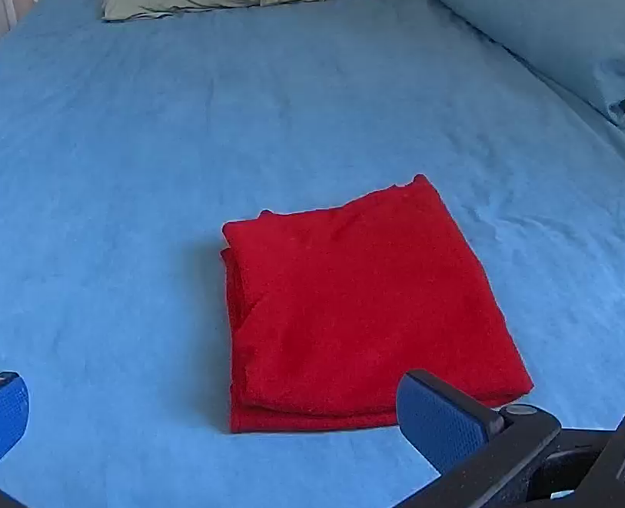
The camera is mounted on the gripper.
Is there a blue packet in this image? no
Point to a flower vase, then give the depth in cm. I don't see any flower vase in this image.
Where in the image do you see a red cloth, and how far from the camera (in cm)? column 364, row 313, 46.2cm
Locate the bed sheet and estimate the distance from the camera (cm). column 81, row 190, 65.1cm
